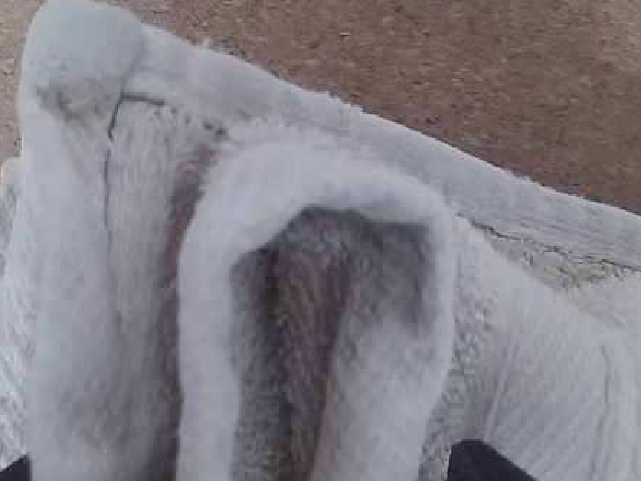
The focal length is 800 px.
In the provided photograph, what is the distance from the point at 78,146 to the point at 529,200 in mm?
85

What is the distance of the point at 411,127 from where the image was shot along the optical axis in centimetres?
15.3

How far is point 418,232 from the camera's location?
0.131 metres

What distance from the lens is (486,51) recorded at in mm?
151

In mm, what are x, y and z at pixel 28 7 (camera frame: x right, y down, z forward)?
(-58, -48, 144)

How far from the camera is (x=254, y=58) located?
0.487 ft

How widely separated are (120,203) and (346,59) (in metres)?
0.052

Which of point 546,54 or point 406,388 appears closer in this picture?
point 406,388

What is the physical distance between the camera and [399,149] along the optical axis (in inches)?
5.75

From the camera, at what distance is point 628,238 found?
0.499 feet

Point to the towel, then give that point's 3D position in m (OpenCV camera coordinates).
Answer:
(527,353), at (0.039, 0.021, 0.144)

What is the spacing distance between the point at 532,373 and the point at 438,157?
0.044m

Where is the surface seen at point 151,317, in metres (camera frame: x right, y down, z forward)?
(-0.028, 0.013, 0.132)

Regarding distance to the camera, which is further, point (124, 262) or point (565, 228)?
point (565, 228)

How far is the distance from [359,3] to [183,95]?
0.130ft

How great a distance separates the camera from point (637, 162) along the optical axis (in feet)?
0.517

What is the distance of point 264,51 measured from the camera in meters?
0.148
